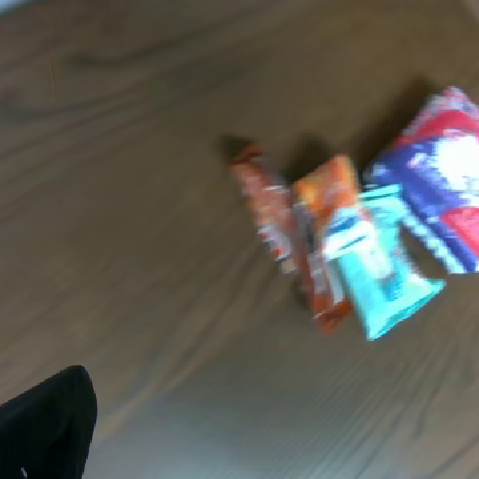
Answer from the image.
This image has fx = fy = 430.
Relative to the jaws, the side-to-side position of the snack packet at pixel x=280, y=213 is 0.020 m to the left.
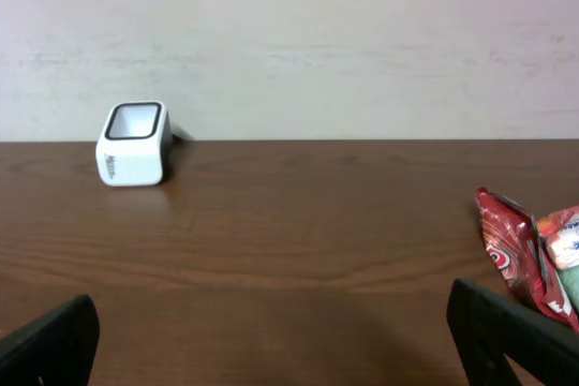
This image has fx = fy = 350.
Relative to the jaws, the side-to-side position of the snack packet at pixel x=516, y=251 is 0.240 m to the right.
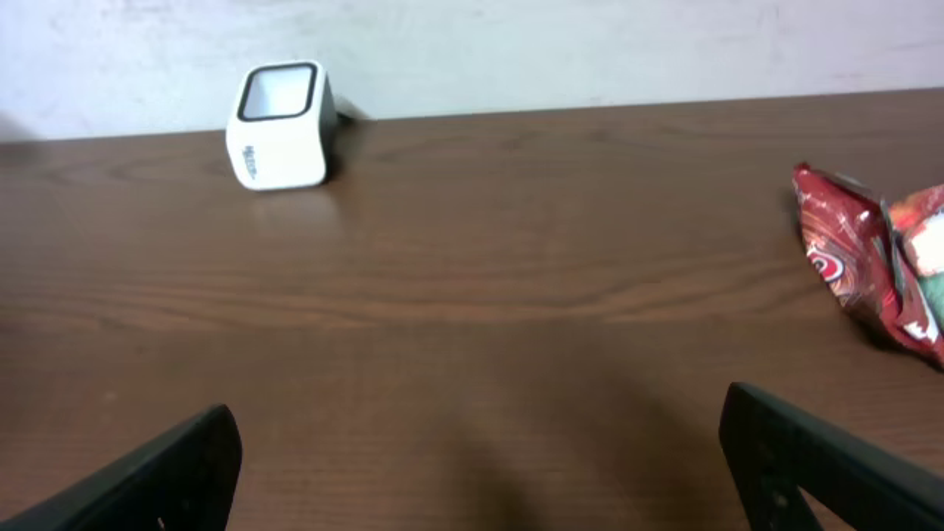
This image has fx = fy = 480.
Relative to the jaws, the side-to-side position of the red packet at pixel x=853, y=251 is 0.249 m to the right.
